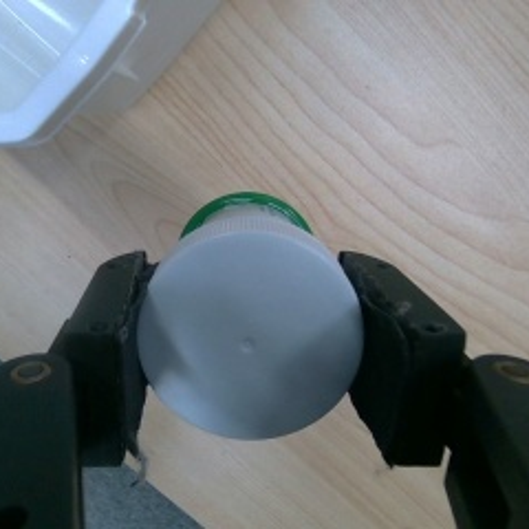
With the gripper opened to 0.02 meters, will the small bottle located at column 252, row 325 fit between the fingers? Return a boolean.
False
